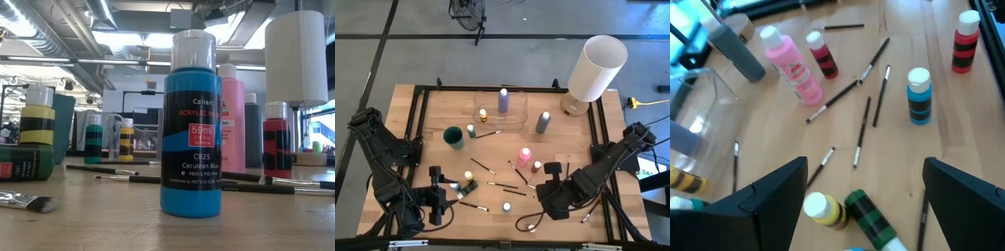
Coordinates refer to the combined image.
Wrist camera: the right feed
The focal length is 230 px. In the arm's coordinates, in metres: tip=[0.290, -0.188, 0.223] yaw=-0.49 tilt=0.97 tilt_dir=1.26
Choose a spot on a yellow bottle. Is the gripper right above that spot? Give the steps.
Yellow bottle: pixel (821, 208)
Going straight down, the gripper lands at: (895, 235)
Offset right in the image ≈ -0.071 m
Offset up in the image ≈ 0.019 m
Image right, in the arm's axes = (cos(yaw), sin(yaw)) = (cos(-0.49), sin(-0.49)) = (0.882, -0.471)
Image up, in the arm's axes = (-sin(yaw), cos(yaw)) = (0.471, 0.882)
Move = offset right × image right + offset up × image up = -0.071 × (0.882, -0.471) + 0.019 × (0.471, 0.882) = (-0.054, 0.050) m
New position = tip + move = (0.290, -0.188) + (-0.054, 0.050) = (0.236, -0.138) m
Distance to move = √((-0.054)² + 0.050²) = 0.074 m
Lined up (within 0.02 m)? 0.074 ≥ 0.02, so no
